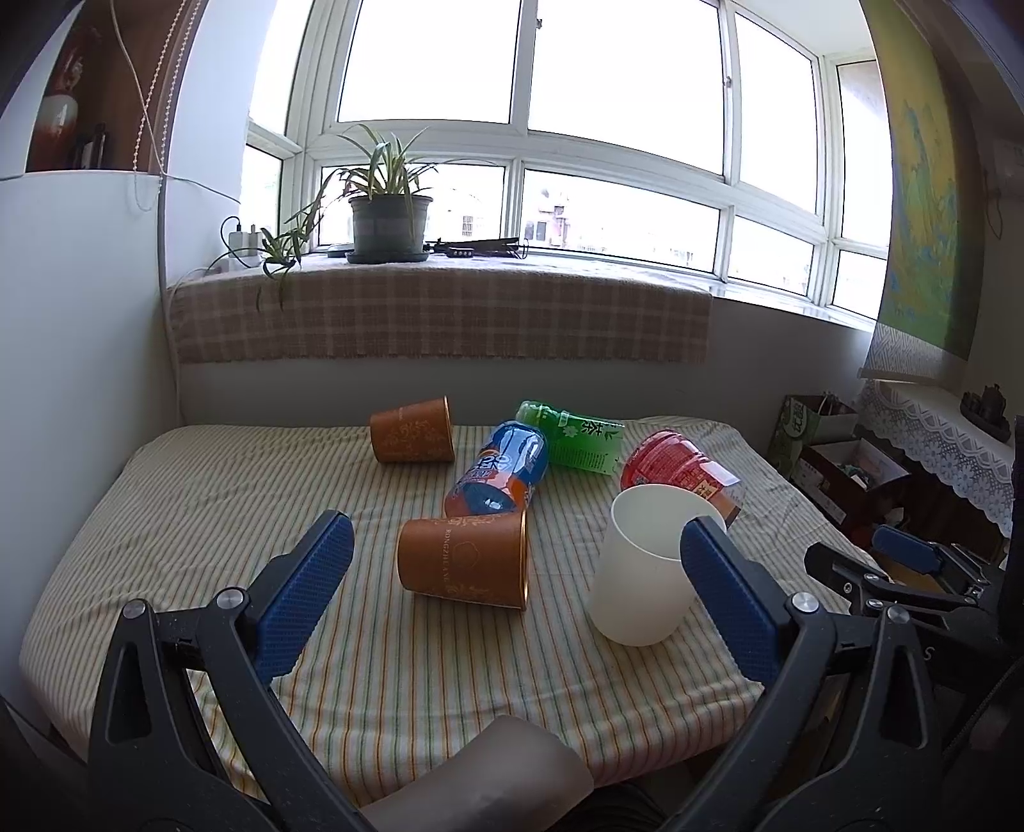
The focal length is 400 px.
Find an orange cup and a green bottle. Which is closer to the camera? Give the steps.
Orange cup: pixel (460, 559), depth ≈ 22.9 cm
Green bottle: pixel (584, 443), depth ≈ 39.8 cm
Depths: 22.9 < 39.8
Closer: orange cup
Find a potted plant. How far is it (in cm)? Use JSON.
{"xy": [389, 206], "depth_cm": 55.0}
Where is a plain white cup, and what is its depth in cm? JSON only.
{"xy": [641, 593], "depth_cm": 19.8}
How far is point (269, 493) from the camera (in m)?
0.334
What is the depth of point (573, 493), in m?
0.387
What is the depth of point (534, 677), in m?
0.201
